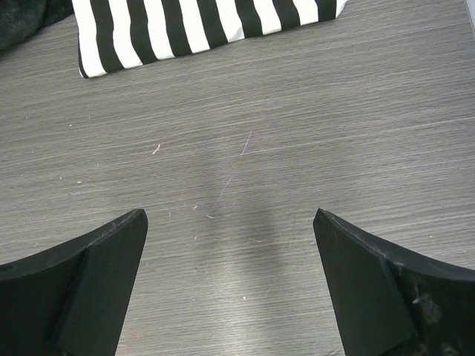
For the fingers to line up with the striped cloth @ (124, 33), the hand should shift 11 cm to the left.
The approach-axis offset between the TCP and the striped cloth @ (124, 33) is 23 cm.
